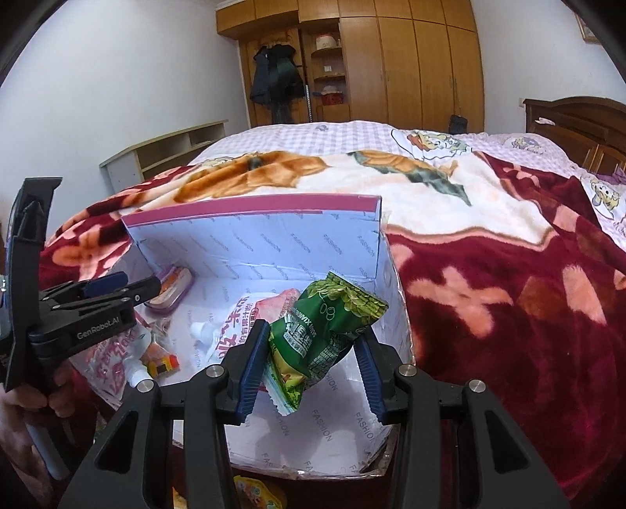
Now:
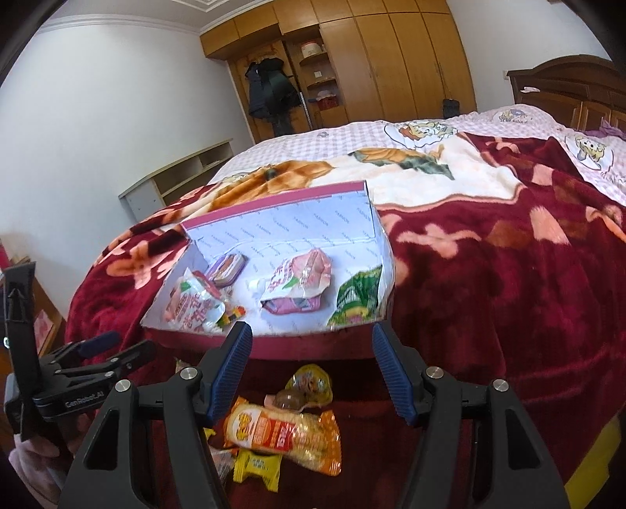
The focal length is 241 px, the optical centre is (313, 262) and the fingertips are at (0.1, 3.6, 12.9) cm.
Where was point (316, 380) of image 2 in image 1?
[264, 501]
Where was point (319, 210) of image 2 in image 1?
[299, 230]
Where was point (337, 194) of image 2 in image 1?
[332, 210]
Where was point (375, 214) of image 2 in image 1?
[383, 249]
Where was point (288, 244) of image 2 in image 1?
[250, 267]
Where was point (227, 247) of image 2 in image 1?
[174, 257]
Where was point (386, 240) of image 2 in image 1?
[400, 296]
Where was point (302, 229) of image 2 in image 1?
[272, 252]
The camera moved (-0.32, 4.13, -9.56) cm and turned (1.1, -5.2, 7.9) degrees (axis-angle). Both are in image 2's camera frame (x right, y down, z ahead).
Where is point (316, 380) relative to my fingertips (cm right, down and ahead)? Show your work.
Match in image 1: (264, 501)
Lens distortion: too large to triangulate
Estimated depth ≈ 17.7 cm
Right of the camera ≈ 0.2 cm
Down from the camera ≈ 9.5 cm
Offset = (right, down, depth) − fingertips = (0.2, 9.5, 17.7) − (0.1, 3.6, 12.9) = (0.1, 5.9, 4.8) cm
Between the fingers? no
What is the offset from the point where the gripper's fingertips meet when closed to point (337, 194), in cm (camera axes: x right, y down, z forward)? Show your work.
Match in image 1: (332, 210)
Lens distortion: too large to triangulate
Estimated depth ≈ 26.3 cm
Right of the camera ≈ 2.7 cm
Down from the camera ≈ -7.8 cm
Offset = (right, down, depth) − fingertips = (2.7, -7.8, 26.3) − (0.1, 3.6, 12.9) = (2.6, -11.4, 13.4) cm
Between the fingers? no
